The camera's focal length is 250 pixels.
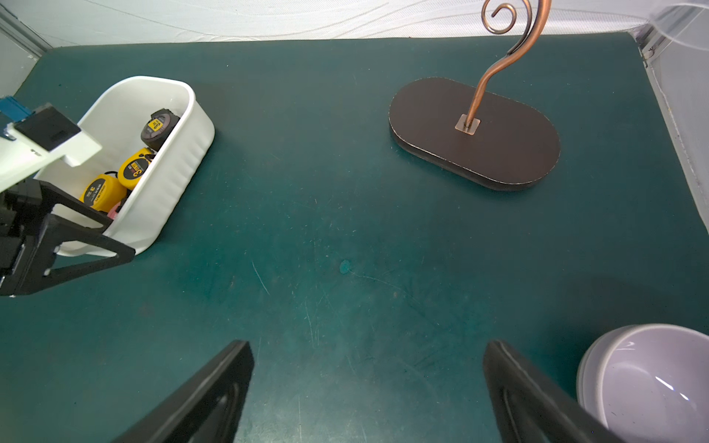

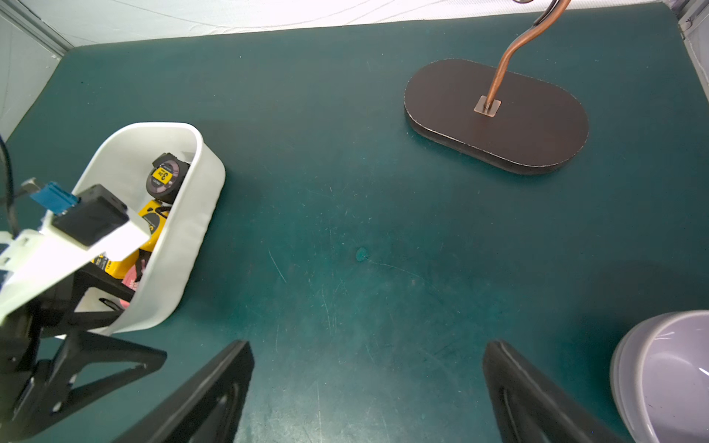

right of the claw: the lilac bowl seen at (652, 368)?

Yes.

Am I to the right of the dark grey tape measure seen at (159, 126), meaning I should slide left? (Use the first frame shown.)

Yes.

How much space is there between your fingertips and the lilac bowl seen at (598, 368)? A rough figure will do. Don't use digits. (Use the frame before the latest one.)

Twenty centimetres.

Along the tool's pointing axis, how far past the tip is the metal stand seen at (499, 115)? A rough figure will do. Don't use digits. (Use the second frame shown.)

Twenty-seven centimetres.

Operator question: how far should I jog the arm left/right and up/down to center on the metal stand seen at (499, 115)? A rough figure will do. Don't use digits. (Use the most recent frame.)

Seventeen centimetres to the right, five centimetres up.

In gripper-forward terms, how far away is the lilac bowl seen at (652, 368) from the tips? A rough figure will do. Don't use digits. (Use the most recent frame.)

Seven centimetres.

